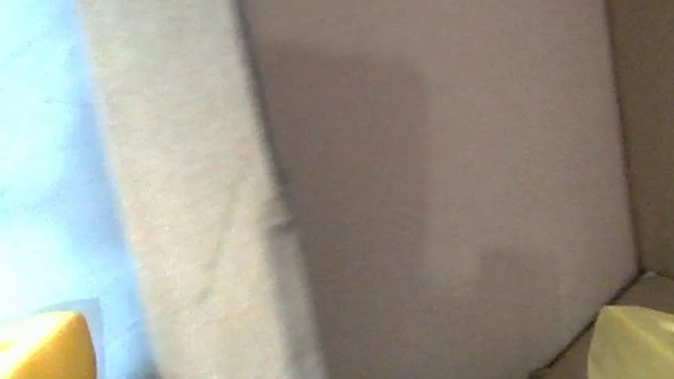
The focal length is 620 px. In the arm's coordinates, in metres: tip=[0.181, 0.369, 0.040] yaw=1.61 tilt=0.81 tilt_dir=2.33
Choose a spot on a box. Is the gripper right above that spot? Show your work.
Box: pixel (467, 7)
Where the gripper would land: (252, 308)
Gap right in the image ≈ 0.058 m
Gap up in the image ≈ 0.063 m
Image right, in the arm's axes = (cos(yaw), sin(yaw)) = (cos(1.61), sin(1.61)) = (-0.039, 0.999)
Image up, in the arm's axes = (-sin(yaw), cos(yaw)) = (-0.999, -0.039)
Move = gap right * image right + gap up * image up = 0.058 * (-0.039, 0.999) + 0.063 * (-0.999, -0.039) = (-0.065, 0.055) m
New position = tip + move = (0.181, 0.369) + (-0.065, 0.055) = (0.116, 0.424) m
Distance to move = sqrt((-0.065)^2 + 0.055^2) = 0.085 m
Lined up (within 0.02 m)? 0.085 >= 0.02, so no
